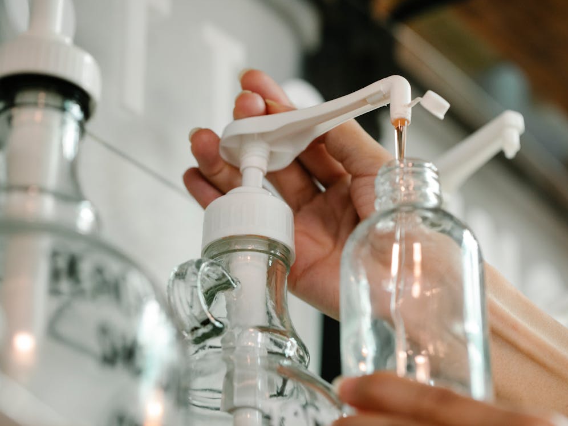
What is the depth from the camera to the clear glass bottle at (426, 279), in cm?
61.8
